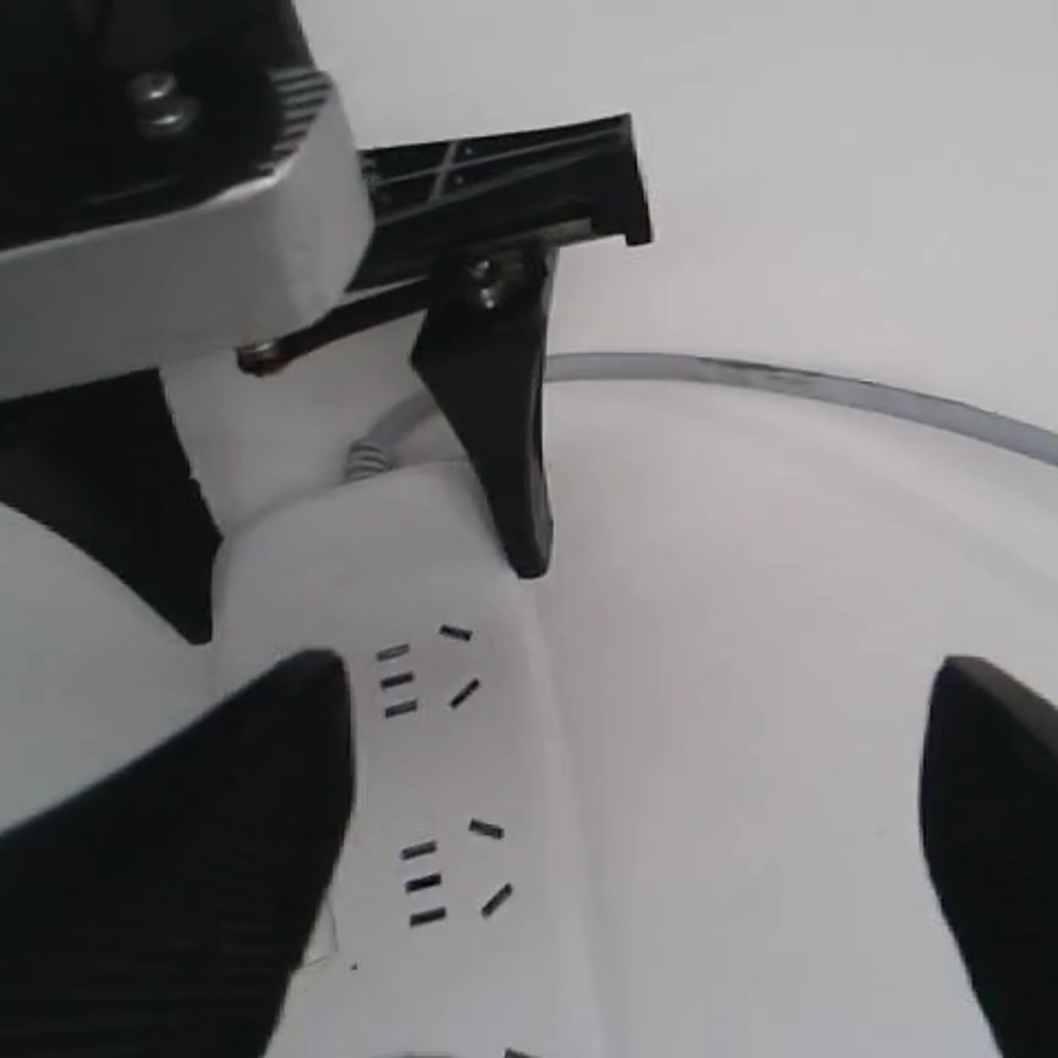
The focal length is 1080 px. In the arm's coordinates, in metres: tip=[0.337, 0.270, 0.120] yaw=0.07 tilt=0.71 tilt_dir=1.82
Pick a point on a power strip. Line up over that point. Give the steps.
Power strip: at (446, 948)
Spot straight below the gripper: (706, 830)
Error right in the image ≈ -0.050 m
Error up in the image ≈ -0.024 m
Image right, in the arm's axes = (cos(yaw), sin(yaw)) = (cos(0.07), sin(0.07)) = (0.998, 0.070)
Image up, in the arm's axes = (-sin(yaw), cos(yaw)) = (-0.070, 0.998)
Move = error right · image right + error up · image up = -0.050 · (0.998, 0.070) + (-0.024) · (-0.070, 0.998) = (-0.048, -0.027) m
Goal = tip + move = (0.337, 0.270) + (-0.048, -0.027) = (0.289, 0.243) m
Length of the move = √((-0.048)² + (-0.027)²) = 0.055 m
Lined up before moving (within 0.02 m)? 0.055 ≥ 0.02, so no
